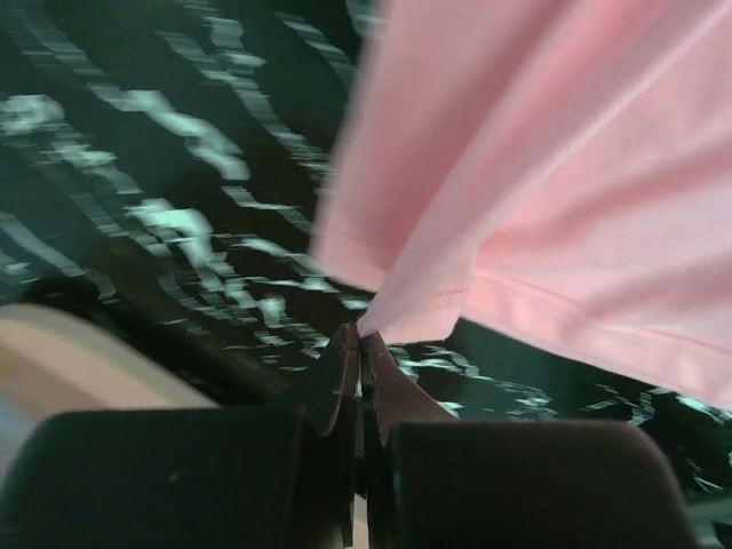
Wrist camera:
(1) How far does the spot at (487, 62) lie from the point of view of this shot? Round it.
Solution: 14 centimetres
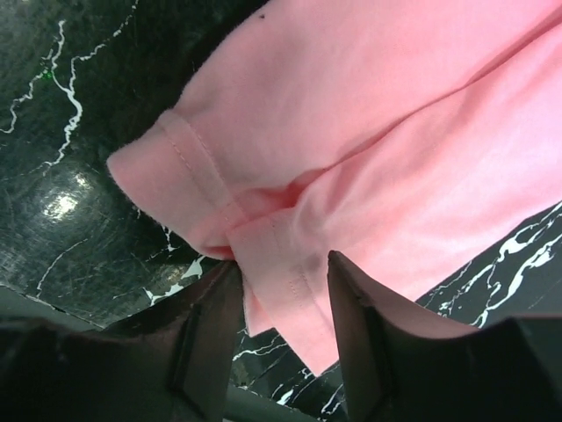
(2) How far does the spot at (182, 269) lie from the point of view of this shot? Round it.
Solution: 14 centimetres
